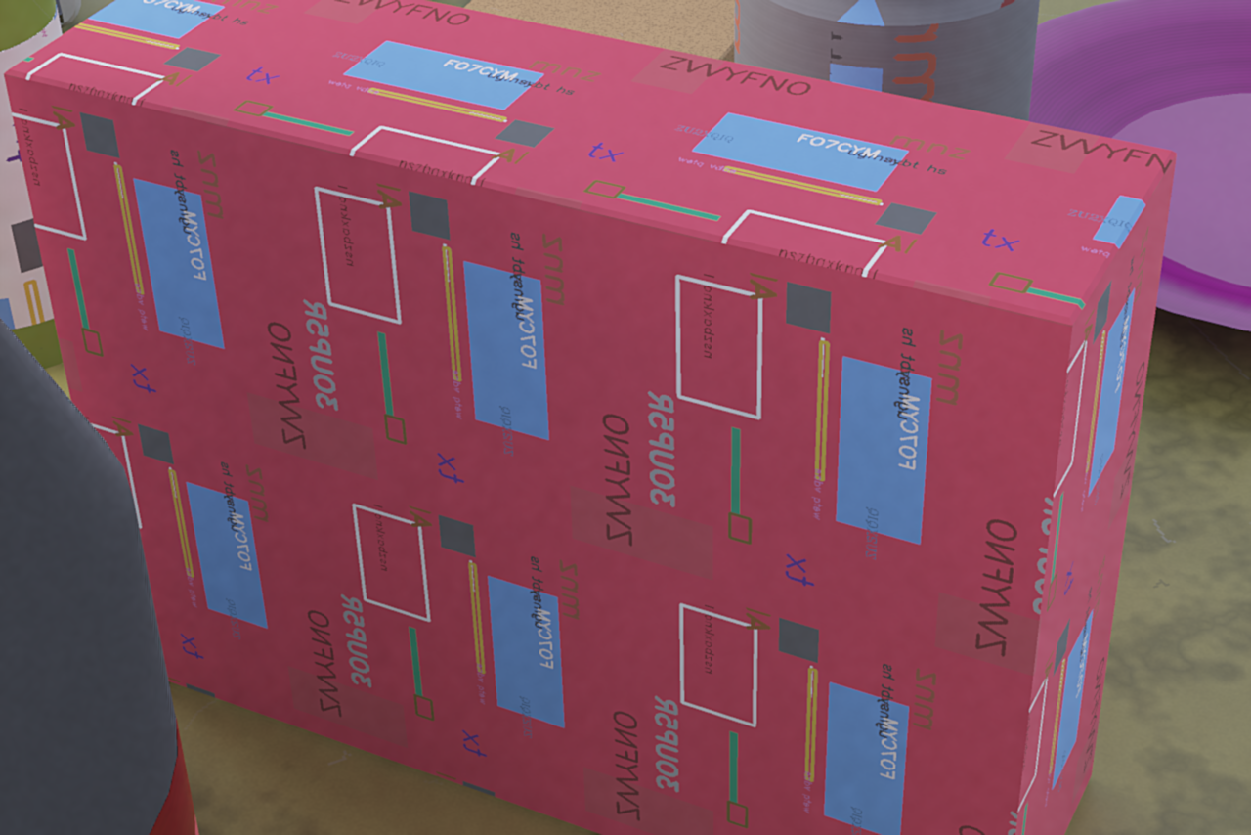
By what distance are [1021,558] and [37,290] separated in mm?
329

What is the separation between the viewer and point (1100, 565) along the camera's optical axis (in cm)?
42.7

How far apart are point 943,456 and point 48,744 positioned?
0.18 meters

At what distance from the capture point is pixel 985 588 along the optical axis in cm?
38.6

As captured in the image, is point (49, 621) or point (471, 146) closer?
point (49, 621)

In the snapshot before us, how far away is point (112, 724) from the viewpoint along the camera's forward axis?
256 mm

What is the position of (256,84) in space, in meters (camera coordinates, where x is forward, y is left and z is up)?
(0.421, 0.070, 0.063)

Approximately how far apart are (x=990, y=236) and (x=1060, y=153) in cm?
3.2

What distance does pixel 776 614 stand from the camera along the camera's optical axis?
1.352ft

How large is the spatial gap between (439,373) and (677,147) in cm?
6.4

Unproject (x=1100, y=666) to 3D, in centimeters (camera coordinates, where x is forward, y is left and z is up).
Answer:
(45.6, -9.8, -5.1)

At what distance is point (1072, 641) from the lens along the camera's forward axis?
419 mm

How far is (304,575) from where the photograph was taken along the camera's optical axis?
470mm

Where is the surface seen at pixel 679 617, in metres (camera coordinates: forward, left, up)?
(0.424, -0.010, -0.038)

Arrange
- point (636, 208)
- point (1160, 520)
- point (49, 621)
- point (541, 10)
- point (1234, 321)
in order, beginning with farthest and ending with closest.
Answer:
point (541, 10), point (1234, 321), point (1160, 520), point (636, 208), point (49, 621)

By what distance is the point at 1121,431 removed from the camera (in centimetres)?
41.1

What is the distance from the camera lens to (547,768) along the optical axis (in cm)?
46.7

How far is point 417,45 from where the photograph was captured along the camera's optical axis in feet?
1.42

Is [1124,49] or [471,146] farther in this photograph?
[1124,49]

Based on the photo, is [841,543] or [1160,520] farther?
[1160,520]

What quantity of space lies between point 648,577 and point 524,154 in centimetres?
8.5

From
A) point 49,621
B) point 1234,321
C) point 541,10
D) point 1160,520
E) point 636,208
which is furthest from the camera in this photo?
point 541,10

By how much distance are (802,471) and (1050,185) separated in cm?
6.6
